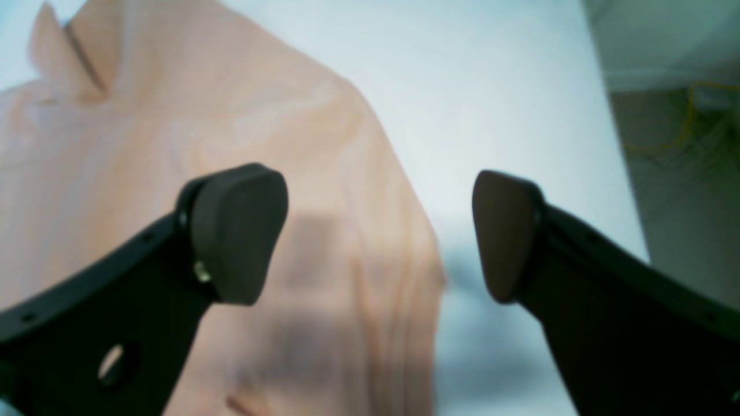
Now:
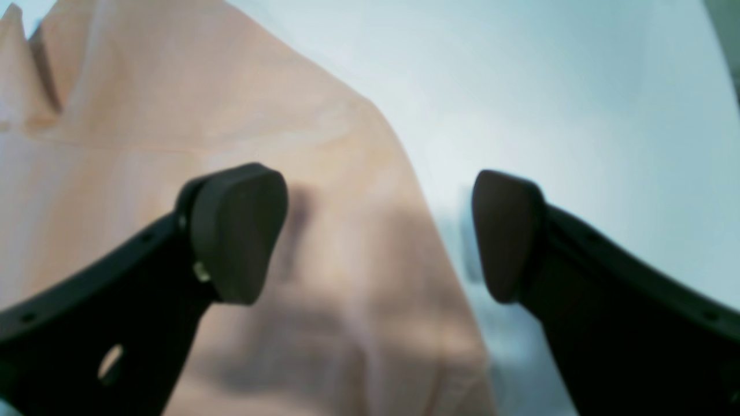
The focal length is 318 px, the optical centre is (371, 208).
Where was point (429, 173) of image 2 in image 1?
[413, 145]
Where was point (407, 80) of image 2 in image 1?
[396, 81]
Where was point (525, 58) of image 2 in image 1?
[477, 69]
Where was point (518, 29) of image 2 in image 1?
[472, 49]
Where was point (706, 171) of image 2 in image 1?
[589, 144]
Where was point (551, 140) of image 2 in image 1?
[493, 124]
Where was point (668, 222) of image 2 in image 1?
[565, 175]
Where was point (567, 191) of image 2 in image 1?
[503, 156]
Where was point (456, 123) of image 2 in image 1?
[431, 112]
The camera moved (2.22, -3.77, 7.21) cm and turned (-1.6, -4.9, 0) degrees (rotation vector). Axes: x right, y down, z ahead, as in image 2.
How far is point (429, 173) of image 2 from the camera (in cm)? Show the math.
Match in image 1: (413, 145)
Lens distortion: small
With the camera's turn undone = (413, 145) rotated by (1.6, 4.9, 0) degrees = (441, 135)
Disparity in y = 135 - 173 = -38 px
Pixels from centre = 135 - 208 = -73 px
Depth = (focal length * move down - pixels from centre * move ahead) / disparity = (318 * (-3.77) - (-73) * 7.21) / (-38) = (-1198.86 - (-526.33)) / (-38) = -672.53 / (-38) = 17.7 cm
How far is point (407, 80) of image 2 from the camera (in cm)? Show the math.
Match in image 1: (396, 81)
Lens distortion: small
With the camera's turn undone = (396, 81) rotated by (1.6, 4.9, 0) degrees = (424, 69)
Disparity in x = 424 - 407 = 17 px
Pixels from centre = 424 - 371 = 53 px
Depth = (focal length * move right - pixels from centre * move ahead) / disparity = (318 * 2.22 - 53 * 7.21) / 17 = (705.96 - 382.13) / 17 = 323.83 / 17 = 19.0 cm
